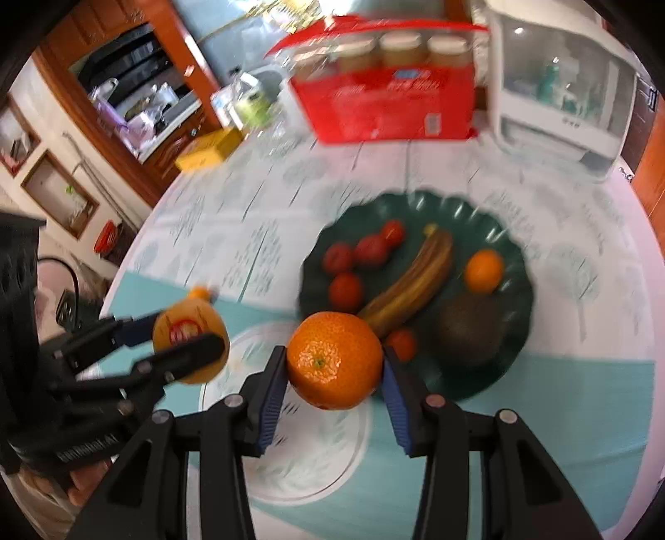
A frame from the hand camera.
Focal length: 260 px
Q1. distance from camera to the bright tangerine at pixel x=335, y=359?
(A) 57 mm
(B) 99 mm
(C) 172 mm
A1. B

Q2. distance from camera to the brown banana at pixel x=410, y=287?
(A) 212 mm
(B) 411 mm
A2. A

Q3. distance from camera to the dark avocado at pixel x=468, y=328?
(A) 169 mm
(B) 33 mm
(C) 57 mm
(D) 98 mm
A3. A

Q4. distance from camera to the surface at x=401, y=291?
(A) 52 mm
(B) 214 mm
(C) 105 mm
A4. B

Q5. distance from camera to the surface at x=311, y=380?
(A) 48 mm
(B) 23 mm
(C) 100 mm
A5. C

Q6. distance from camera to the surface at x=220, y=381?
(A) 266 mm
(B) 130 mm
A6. A

